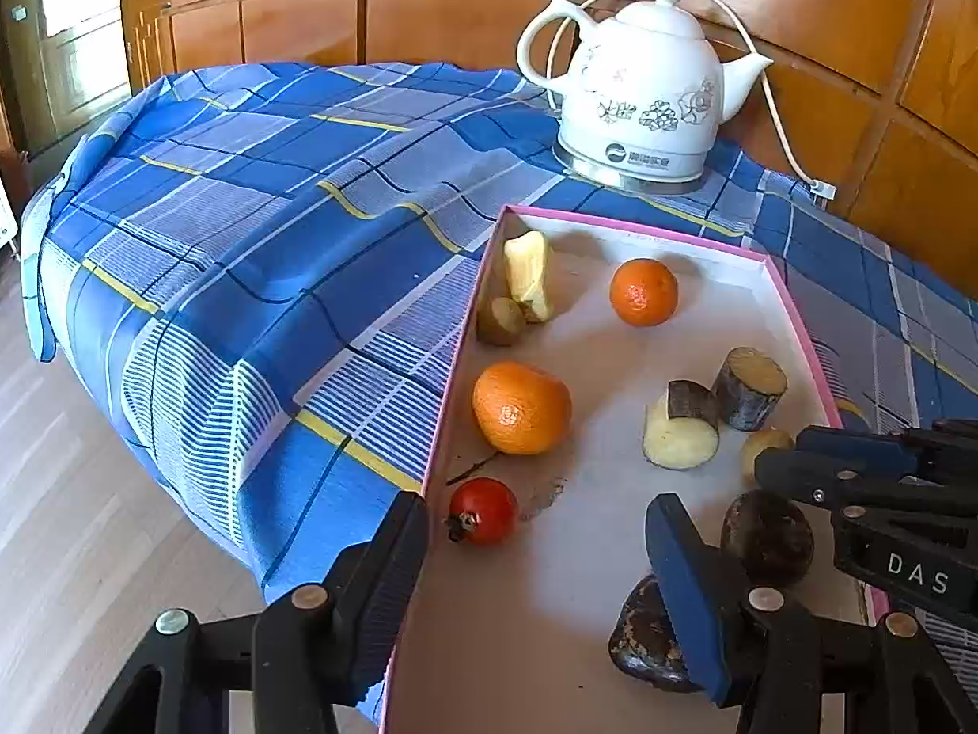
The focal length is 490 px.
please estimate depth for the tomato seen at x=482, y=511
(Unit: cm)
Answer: 16.7 centimetres
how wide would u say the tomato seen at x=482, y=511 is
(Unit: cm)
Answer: 2.6 centimetres
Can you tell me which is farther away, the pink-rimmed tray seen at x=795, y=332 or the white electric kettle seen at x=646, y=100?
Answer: The white electric kettle
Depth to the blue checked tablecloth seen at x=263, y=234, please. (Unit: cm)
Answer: 28.2 centimetres
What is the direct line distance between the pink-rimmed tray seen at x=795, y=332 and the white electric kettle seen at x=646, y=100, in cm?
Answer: 22.7 centimetres
